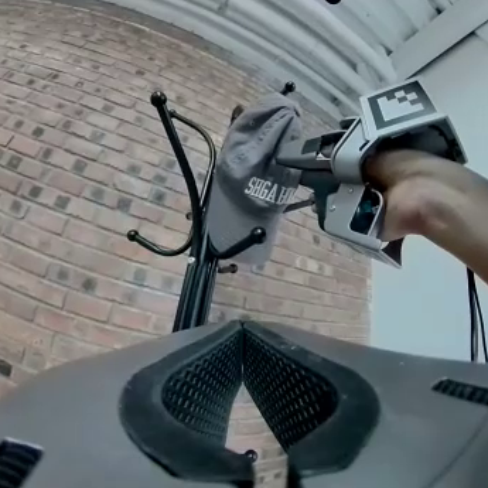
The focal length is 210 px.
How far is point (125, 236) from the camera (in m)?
0.538
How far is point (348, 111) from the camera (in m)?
1.277
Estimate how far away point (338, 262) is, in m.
0.889
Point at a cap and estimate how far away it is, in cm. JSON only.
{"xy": [255, 188], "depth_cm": 28.4}
